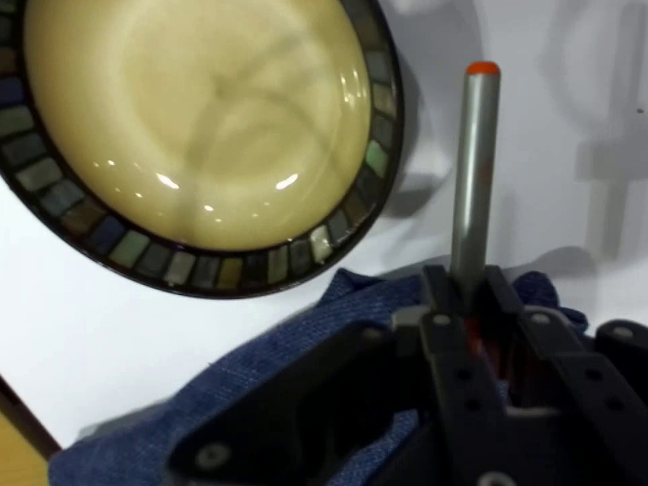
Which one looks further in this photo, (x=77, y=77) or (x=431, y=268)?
(x=77, y=77)

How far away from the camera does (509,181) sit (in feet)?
0.920

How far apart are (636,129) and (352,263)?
18.3 centimetres

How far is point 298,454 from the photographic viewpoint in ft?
0.284

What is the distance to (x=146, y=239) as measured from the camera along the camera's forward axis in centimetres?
27.7

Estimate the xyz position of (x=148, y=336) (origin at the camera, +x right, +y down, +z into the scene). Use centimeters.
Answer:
(-12.9, 6.9, 38.1)

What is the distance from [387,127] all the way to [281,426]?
17.9 centimetres

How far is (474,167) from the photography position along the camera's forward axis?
5.54 inches

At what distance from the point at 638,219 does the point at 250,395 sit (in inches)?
10.81

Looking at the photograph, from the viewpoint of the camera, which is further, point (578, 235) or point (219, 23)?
point (578, 235)

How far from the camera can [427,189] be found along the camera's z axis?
0.291 meters

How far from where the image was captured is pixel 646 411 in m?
0.083

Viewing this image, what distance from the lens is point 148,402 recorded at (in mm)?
420

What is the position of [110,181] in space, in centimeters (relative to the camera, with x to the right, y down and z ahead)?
(-11.1, -3.2, 27.3)

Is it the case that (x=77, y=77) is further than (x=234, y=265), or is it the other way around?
(x=234, y=265)

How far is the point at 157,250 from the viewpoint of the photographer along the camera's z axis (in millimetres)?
278

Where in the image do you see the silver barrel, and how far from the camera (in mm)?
(474, 168), 141 mm

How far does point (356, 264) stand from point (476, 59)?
5.68 inches
